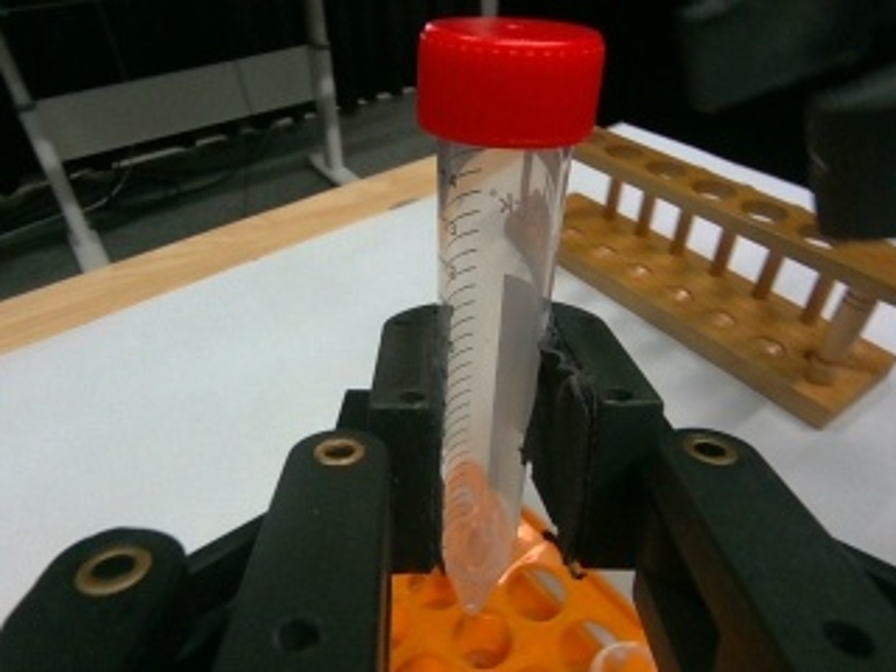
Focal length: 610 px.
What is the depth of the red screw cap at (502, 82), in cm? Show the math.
Physical span ≈ 2.0 cm
Edges: (418, 82), (597, 82)
Apparent span = 597 - 418 = 179 px
Depth = focal length · physical span / apparent span = 610 · 2.0 / 179 = 6.8 cm
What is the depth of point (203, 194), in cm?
190.4
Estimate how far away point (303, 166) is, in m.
2.05
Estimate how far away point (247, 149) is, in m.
2.15
